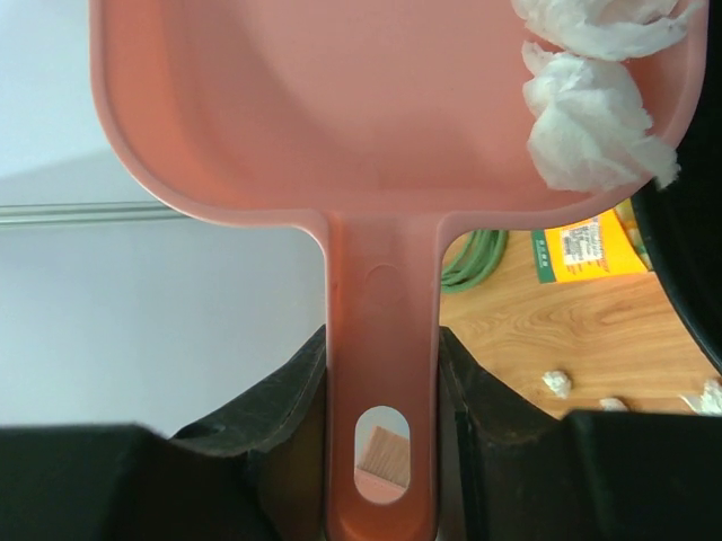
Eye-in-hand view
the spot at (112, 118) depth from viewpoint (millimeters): 112
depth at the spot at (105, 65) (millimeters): 113
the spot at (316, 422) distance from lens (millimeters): 85
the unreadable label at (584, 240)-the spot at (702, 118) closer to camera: spot at (702, 118)
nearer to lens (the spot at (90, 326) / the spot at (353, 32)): spot at (353, 32)
